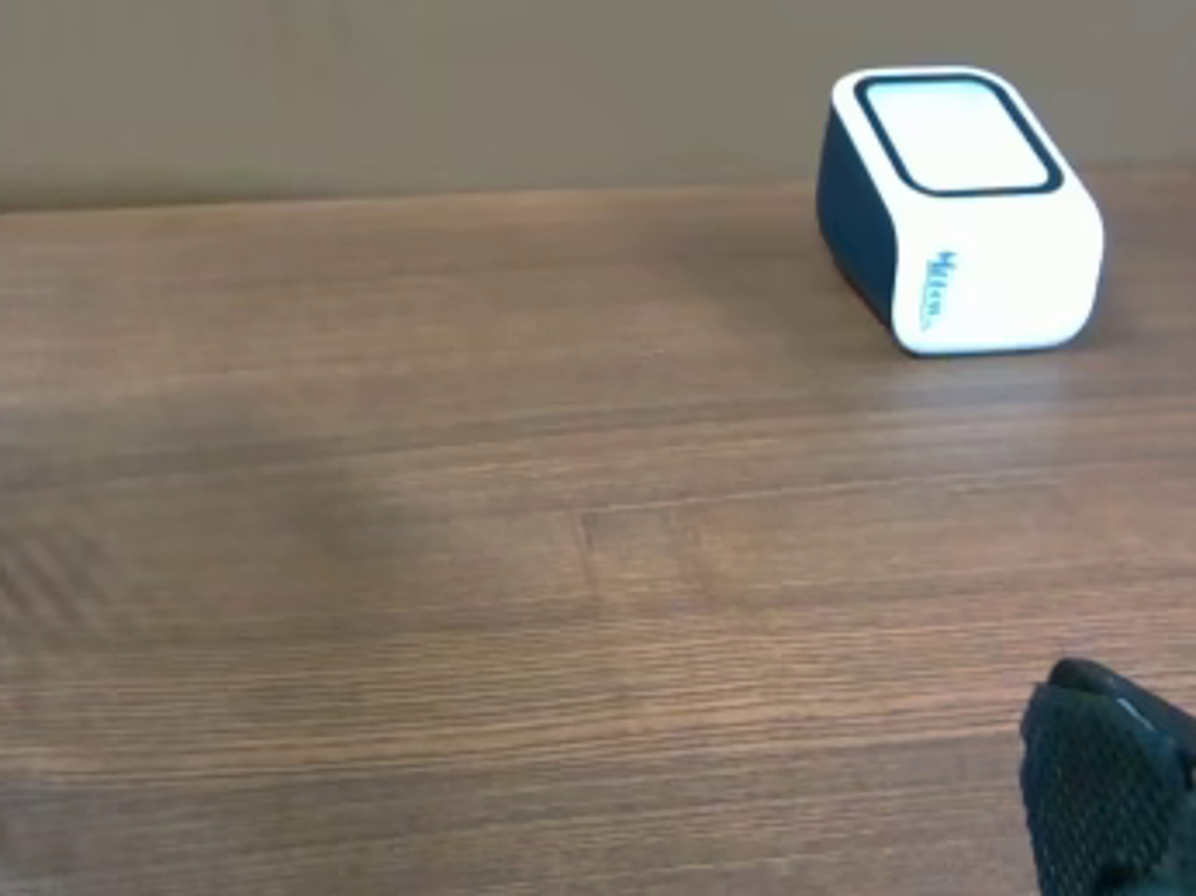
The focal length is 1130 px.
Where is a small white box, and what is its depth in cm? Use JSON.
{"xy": [959, 223], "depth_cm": 45.0}
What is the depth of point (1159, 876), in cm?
7.4
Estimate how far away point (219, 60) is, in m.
0.592
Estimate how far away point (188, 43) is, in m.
0.586
